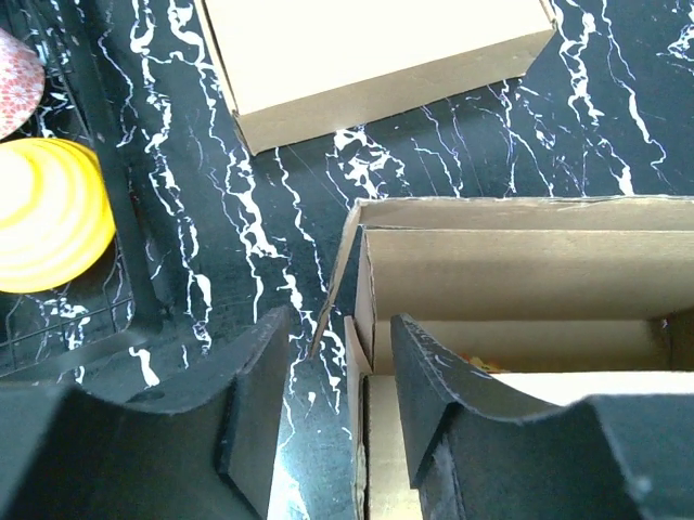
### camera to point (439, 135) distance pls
0.371 metres

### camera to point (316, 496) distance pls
0.311 metres

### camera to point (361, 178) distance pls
0.362 metres

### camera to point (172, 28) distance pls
0.389 metres

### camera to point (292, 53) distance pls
0.316 metres

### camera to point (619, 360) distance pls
0.300 metres

